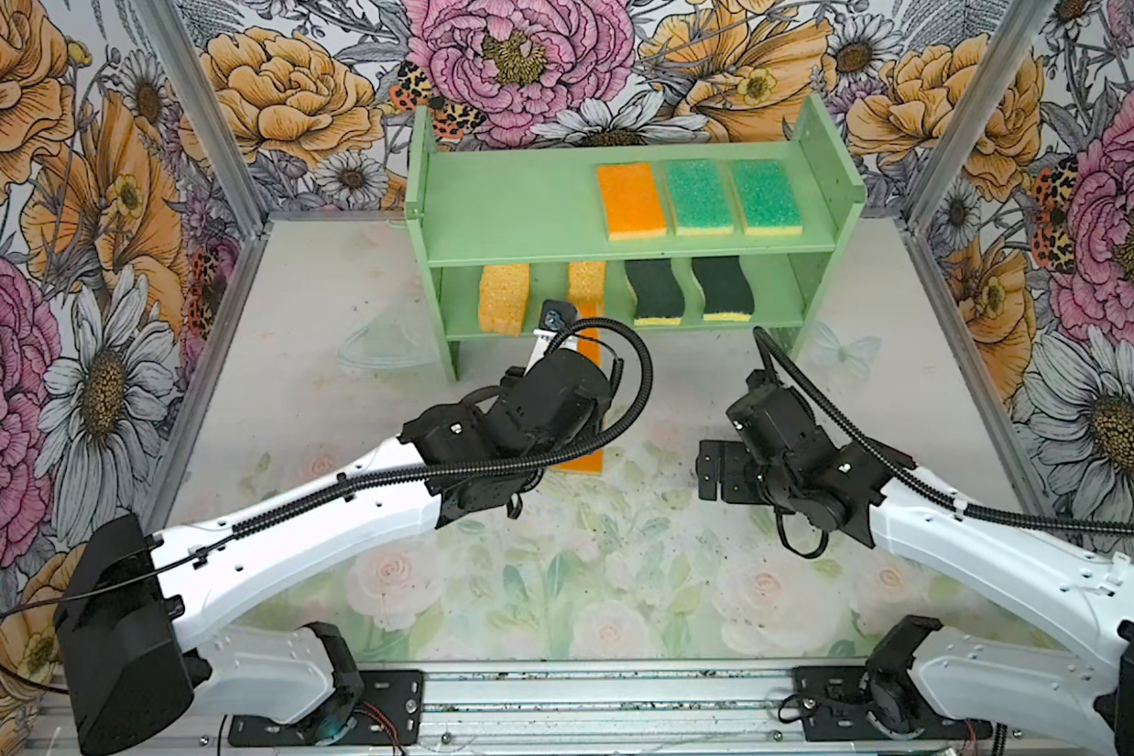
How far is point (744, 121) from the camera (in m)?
1.144
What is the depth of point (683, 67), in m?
1.067
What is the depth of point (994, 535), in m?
0.507
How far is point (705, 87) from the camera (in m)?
1.093
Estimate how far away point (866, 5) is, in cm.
99.7
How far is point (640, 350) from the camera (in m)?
0.607
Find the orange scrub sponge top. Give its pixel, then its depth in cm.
(634, 210), 84.2 cm
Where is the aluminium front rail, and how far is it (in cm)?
(516, 706), 76.5 cm
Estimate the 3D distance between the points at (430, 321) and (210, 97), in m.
0.538
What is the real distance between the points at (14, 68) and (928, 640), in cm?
108.0
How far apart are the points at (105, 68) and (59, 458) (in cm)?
47.8
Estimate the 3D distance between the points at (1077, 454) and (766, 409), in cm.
56.0
